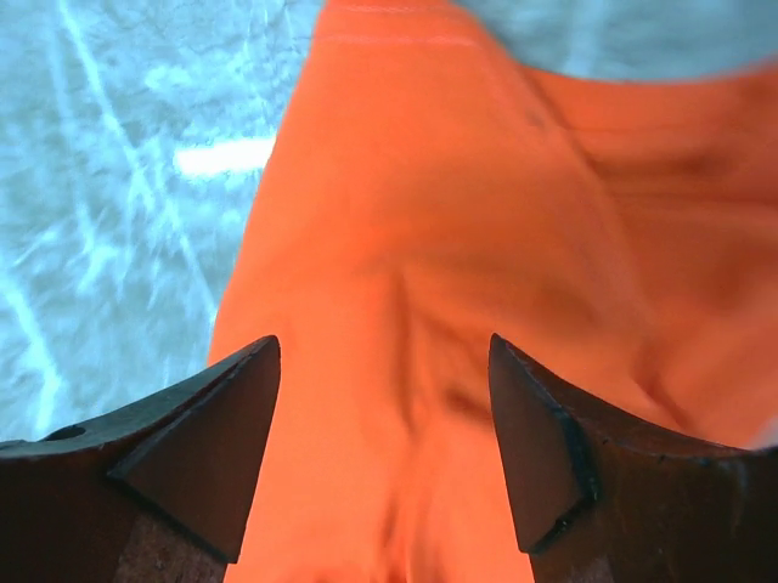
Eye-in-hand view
How far should the end effector advance along its axis to be level with the orange cloth seen at (457, 194), in centimetres? Answer in JSON.
=> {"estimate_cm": 5.9}
My fingers vs the orange cloth seen at (457, 194): how far apart, left to right, in centimetres? Answer in JSON. Use signs: + is right.
=> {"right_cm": 2.7}
